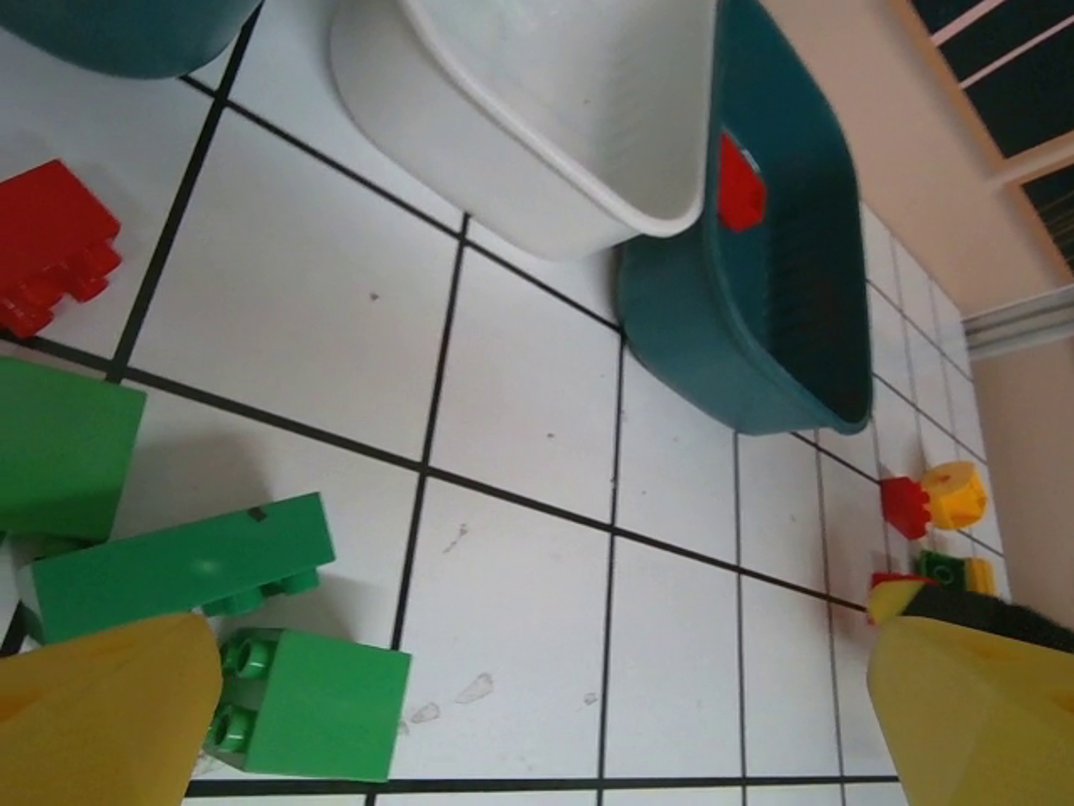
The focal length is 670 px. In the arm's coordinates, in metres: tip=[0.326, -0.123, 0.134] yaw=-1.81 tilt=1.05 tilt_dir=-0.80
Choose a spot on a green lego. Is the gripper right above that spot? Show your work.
Green lego: at (311, 704)
Spot straight below the gripper: (273, 650)
Gap right in the image ≈ 0.011 m
Gap up in the image ≈ -0.012 m
Image right, in the arm's axes = (cos(yaw), sin(yaw)) = (cos(-1.81), sin(-1.81)) = (-0.237, -0.972)
Image up, in the arm's axes = (-sin(yaw), cos(yaw)) = (0.972, -0.237)
Move = gap right · image right + gap up · image up = 0.011 · (-0.237, -0.972) + (-0.012) · (0.972, -0.237) = (-0.014, -0.008) m
Target = tip + move = (0.326, -0.123) + (-0.014, -0.008) = (0.312, -0.131) m
Length of the move = √((-0.014)² + (-0.008)²) = 0.016 m
Lined up (within 0.02 m)? 0.016 < 0.02, so yes
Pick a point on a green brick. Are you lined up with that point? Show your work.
Green brick: at (69, 427)
Spot straight below the gripper: (273, 650)
Gap right in the image ≈ -0.050 m
Gap up in the image ≈ 0.049 m
Image right, in the arm's axes = (cos(yaw), sin(yaw)) = (cos(-1.81), sin(-1.81)) = (-0.237, -0.972)
Image up, in the arm's axes = (-sin(yaw), cos(yaw)) = (0.972, -0.237)
Move = gap right · image right + gap up · image up = -0.050 · (-0.237, -0.972) + 0.049 · (0.972, -0.237) = (0.059, 0.037) m
Target = tip + move = (0.326, -0.123) + (0.059, 0.037) = (0.385, -0.086) m
Length of the move = √(0.059² + 0.037²) = 0.070 m
Lined up (within 0.02 m)? 0.070 ≥ 0.02, so no
